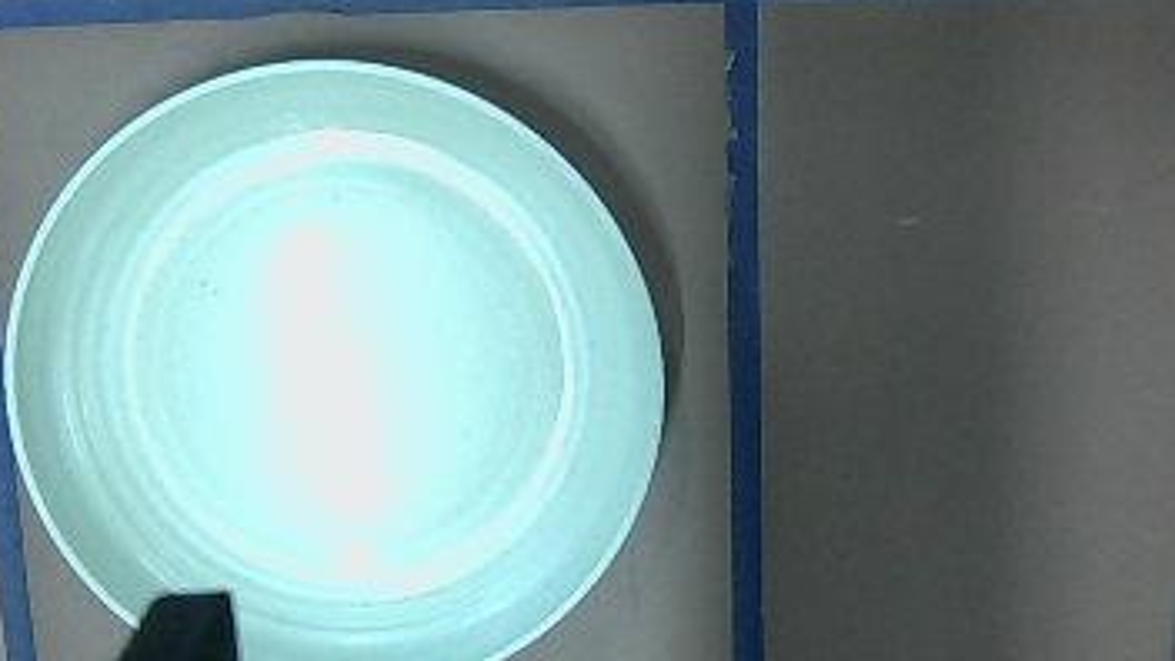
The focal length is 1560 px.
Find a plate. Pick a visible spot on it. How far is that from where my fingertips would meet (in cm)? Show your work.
Where the fingertips would meet: at (704, 633), depth ≈ 15.9 cm
Plate: at (338, 378), depth ≈ 48.4 cm
Ahead = object depth − fingertip depth = 48.4 − 15.9 = 32.5 cm
Right of the fingertips ≈ -9.0 cm
Down from the fingertips ≈ 0.0 cm
Distance = √(ahead² + right² + down²) = √(32.5² + (-9.0)² + 0.0²) = 33.7 cm
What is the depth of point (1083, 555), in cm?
50.1
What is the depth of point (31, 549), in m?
0.505
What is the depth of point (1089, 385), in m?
0.489
